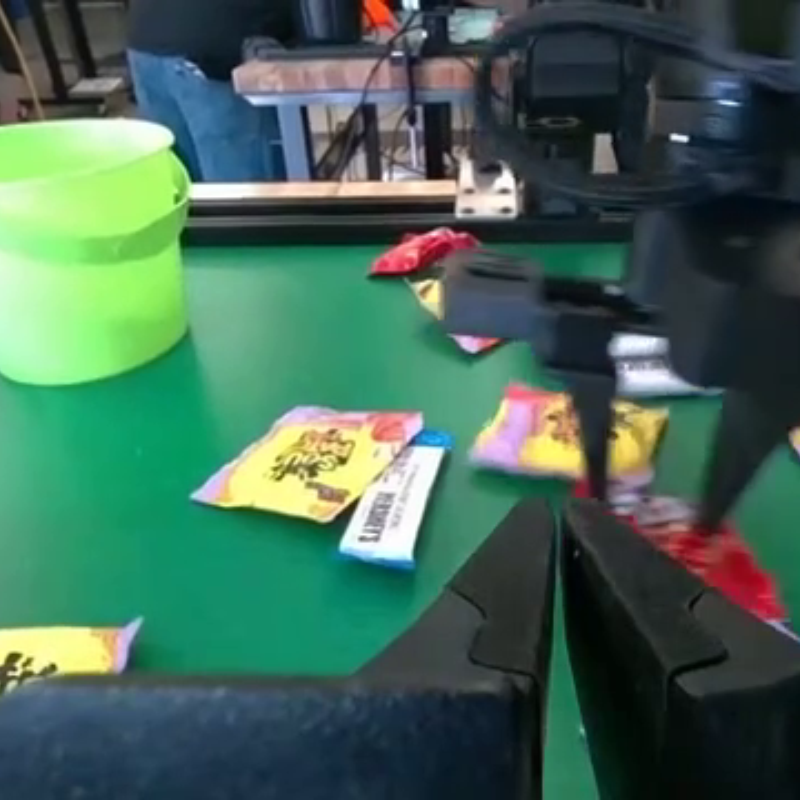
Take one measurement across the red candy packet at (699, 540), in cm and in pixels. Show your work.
Real span ~ 7.1 cm
Edges: (635, 492), (781, 601)
Span in pixels = sqrt((781 - 635)**2 + (601 - 492)**2) = 182 px
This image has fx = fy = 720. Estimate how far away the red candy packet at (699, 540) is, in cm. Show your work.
Depth = focal length * real span / span in pixels = 720 * 7.1 / 182 = 28.1 cm
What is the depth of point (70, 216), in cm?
34.5
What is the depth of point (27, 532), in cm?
29.9
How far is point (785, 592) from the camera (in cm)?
26.6
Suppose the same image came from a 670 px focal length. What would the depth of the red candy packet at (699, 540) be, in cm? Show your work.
Depth = focal length * real span / span in pixels = 670 * 7.1 / 182 = 26.1 cm
